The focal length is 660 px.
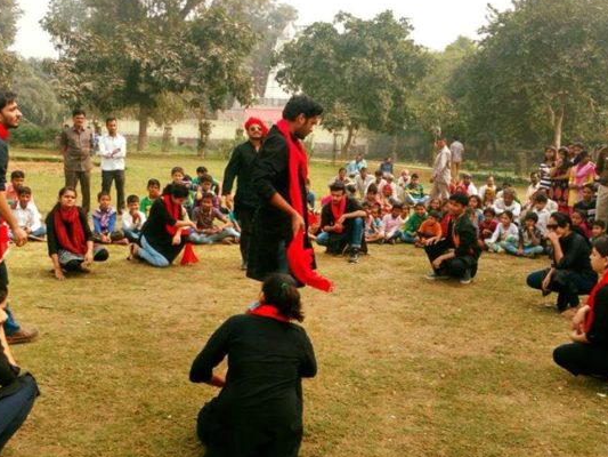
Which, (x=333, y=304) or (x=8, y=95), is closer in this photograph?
(x=8, y=95)

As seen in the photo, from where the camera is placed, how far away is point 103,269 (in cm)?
878

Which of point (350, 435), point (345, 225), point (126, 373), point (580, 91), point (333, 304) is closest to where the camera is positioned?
point (350, 435)

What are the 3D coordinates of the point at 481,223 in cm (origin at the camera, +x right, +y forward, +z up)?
(321, 1194, 9)

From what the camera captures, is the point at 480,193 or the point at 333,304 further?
the point at 480,193

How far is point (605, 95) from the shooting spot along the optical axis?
27.8 meters

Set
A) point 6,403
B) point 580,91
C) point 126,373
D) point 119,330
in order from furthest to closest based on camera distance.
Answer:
point 580,91
point 119,330
point 126,373
point 6,403

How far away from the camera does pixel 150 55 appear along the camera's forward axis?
30808 millimetres

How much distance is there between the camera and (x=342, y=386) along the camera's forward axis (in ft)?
16.5

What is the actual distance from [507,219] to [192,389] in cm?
798

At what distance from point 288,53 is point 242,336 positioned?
33.6m

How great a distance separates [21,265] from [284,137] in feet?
18.0

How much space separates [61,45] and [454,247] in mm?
27124

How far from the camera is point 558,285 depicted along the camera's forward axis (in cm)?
747

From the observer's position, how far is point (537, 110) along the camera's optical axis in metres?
28.1

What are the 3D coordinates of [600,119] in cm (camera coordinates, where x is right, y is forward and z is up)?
(1271, 2847, 466)

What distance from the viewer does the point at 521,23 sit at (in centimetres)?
2752

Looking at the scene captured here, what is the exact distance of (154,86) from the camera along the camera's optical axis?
3112cm

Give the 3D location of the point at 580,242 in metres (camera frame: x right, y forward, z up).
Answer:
(3.09, 7.39, -0.16)

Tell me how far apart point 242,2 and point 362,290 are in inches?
1499

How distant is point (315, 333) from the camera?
6.32 metres

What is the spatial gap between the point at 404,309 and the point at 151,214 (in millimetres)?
3862

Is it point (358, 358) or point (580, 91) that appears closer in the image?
point (358, 358)
